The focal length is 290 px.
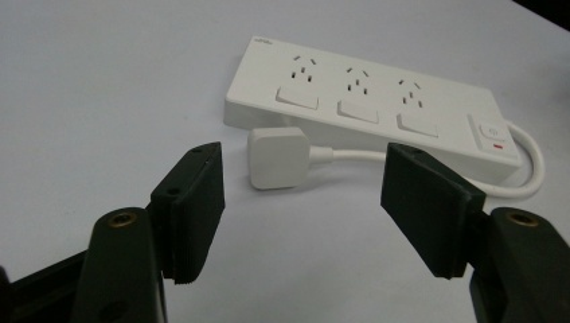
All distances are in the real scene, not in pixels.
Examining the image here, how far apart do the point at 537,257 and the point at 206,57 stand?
260mm

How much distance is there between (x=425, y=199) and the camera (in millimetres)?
87

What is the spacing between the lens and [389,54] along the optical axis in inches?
12.09

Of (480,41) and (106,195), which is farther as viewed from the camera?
(480,41)

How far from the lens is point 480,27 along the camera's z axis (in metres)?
0.384

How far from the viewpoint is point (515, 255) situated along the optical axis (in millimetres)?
60

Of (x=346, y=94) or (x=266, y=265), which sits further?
(x=346, y=94)

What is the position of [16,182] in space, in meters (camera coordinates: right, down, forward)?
(-0.154, 0.012, 0.166)

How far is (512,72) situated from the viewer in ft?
1.075

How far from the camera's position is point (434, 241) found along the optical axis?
8.3 cm

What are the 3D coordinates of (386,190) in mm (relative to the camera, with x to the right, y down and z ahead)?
(38, 11, 108)

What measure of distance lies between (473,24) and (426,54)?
0.133m

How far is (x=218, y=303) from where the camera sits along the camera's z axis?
144mm

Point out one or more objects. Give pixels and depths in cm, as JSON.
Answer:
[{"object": "plug", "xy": [278, 156], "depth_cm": 17.2}, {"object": "power strip", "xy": [375, 101], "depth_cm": 21.8}]

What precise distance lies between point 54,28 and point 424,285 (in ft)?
1.138

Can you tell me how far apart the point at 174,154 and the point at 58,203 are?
0.068m

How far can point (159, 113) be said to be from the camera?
212mm

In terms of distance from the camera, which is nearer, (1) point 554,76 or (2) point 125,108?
(2) point 125,108
